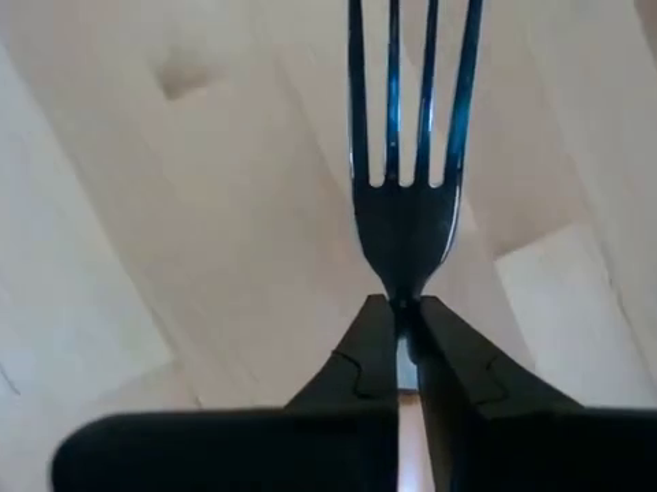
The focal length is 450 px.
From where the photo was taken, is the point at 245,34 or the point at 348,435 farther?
the point at 245,34

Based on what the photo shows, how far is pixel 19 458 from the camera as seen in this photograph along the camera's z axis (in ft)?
0.657

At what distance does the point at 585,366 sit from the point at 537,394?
0.497 feet

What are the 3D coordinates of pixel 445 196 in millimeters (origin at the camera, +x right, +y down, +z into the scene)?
(27, -11, 100)

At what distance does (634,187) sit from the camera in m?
0.173

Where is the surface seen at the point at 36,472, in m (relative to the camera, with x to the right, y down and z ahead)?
(-0.126, 0.098, 0.201)

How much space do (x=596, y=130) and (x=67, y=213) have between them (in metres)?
0.214

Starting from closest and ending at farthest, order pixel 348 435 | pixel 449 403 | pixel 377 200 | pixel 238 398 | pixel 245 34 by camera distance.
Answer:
pixel 348 435 < pixel 449 403 < pixel 377 200 < pixel 245 34 < pixel 238 398

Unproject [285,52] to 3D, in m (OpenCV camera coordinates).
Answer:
(-0.016, -0.074, 0.172)

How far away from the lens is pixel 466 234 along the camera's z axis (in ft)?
0.587

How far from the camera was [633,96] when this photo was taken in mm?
169

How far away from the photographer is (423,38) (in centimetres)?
17.1

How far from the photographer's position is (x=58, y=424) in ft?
0.647

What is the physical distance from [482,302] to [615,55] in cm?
11.1

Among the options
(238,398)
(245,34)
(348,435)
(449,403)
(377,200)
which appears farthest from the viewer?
(238,398)

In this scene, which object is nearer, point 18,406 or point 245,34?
point 245,34

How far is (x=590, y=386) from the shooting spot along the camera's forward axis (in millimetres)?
186

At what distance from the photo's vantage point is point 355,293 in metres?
0.184

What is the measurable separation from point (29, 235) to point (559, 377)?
0.228 m

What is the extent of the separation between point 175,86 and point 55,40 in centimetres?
4.8

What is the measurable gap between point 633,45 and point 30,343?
272mm

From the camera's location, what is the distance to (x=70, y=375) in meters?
0.194

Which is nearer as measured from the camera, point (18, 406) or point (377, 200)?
point (377, 200)
